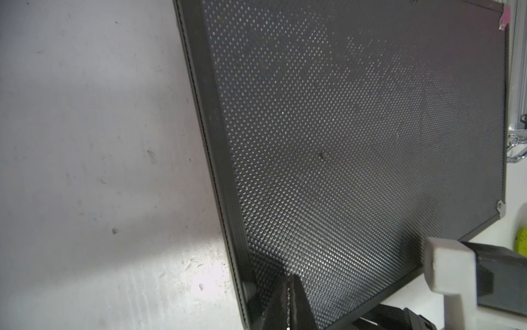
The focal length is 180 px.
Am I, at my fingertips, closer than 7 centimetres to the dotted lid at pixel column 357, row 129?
No.
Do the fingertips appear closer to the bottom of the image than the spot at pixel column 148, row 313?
No.
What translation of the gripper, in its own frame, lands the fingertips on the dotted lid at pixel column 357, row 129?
Right by 5.9 centimetres, up by 5.4 centimetres, forward by 5.8 centimetres.
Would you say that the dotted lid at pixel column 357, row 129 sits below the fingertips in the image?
No.
